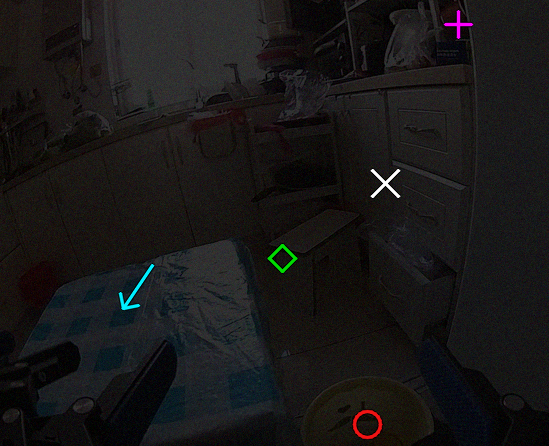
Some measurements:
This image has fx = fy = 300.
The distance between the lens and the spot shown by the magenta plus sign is 592 mm.
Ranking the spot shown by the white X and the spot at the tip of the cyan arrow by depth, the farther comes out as the spot shown by the white X.
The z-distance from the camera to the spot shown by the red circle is 509 mm.
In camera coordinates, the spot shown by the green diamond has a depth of 1061 mm.
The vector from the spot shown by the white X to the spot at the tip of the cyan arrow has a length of 838 mm.
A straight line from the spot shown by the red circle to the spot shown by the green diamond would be 649 mm long.
